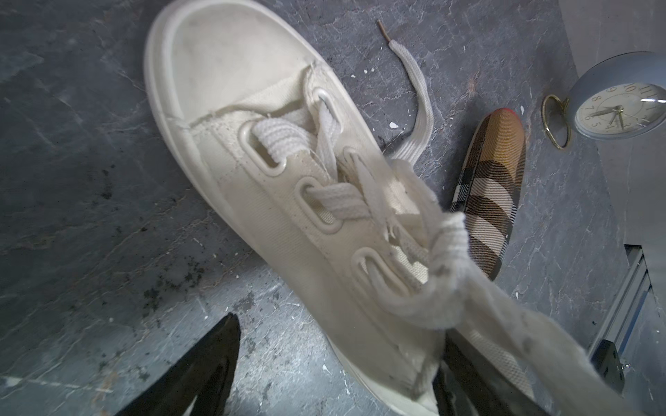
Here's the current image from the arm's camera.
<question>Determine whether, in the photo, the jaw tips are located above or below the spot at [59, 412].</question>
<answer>The jaw tips appear above the spot at [59, 412] in the photo.</answer>
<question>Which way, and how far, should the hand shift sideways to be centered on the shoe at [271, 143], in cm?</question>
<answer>Just about 3 cm to the left.</answer>
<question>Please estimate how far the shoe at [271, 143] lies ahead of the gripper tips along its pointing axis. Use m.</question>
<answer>Around 0.04 m forward.</answer>
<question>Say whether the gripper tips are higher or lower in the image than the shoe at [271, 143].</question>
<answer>In the image, the gripper tips appear lower than the shoe at [271, 143].</answer>
